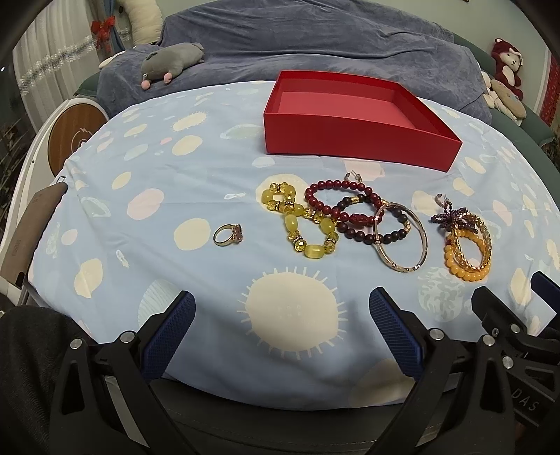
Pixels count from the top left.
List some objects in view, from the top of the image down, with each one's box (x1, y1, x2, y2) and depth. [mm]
1. gray plush toy: [141, 43, 204, 90], 721 mm
2. red box: [264, 70, 462, 172], 302 mm
3. red bead bracelet: [304, 179, 383, 226], 167 mm
4. yellow bead bracelet: [261, 182, 339, 259], 191 mm
5. gold bangle: [373, 201, 428, 273], 152 mm
6. dark brown bead bracelet: [337, 208, 411, 245], 163 mm
7. gold ring: [213, 224, 243, 246], 164 mm

